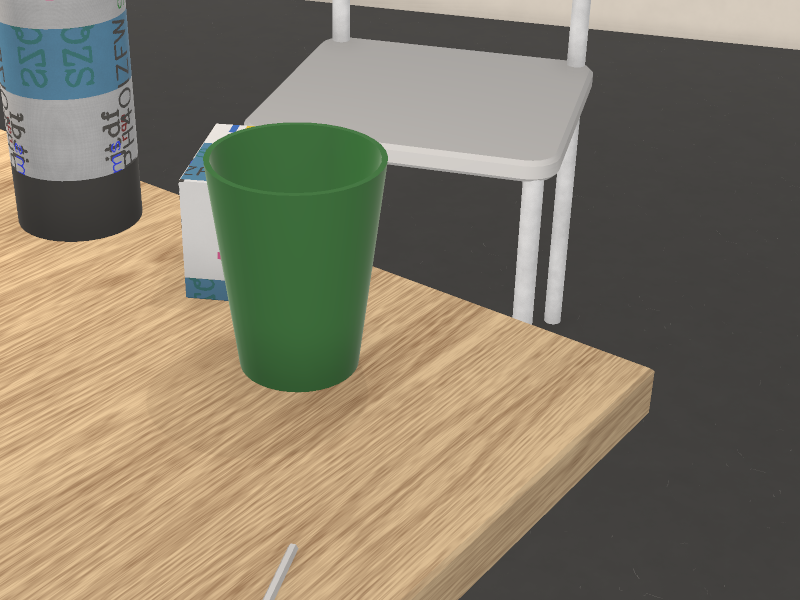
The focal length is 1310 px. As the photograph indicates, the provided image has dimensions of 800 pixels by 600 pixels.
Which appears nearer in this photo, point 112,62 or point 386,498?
point 386,498

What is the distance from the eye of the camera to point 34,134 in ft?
2.49

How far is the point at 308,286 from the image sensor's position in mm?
617

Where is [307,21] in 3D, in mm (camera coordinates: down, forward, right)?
(-781, 3683, -260)

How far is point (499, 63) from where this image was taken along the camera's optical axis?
80.02 inches

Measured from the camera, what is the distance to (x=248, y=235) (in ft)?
1.99

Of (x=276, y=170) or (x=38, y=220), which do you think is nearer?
(x=276, y=170)

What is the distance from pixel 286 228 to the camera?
59.7 cm

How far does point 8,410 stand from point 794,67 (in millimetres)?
3128

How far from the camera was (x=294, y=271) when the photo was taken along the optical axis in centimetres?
61.1

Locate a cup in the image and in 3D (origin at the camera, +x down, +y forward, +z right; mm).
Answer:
(297, 246), at (-25, 603, -47)

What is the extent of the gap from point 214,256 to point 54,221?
126mm

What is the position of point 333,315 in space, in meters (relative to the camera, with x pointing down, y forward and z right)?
(0.007, 0.632, -0.032)

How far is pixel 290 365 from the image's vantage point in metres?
0.64

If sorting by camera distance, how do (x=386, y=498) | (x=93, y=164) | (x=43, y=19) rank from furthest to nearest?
1. (x=93, y=164)
2. (x=43, y=19)
3. (x=386, y=498)

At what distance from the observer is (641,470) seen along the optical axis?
74.54 inches

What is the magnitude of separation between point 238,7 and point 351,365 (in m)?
3.27

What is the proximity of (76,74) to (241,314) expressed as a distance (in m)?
0.20
